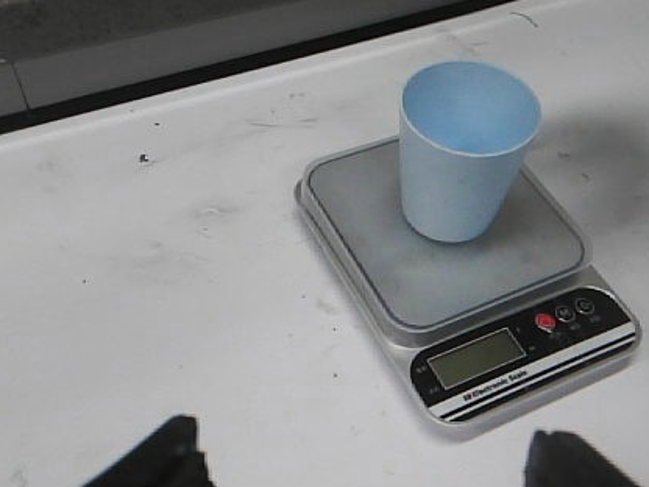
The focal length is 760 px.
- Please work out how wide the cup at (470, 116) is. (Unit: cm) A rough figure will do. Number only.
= 7
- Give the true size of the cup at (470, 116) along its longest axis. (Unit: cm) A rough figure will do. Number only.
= 10
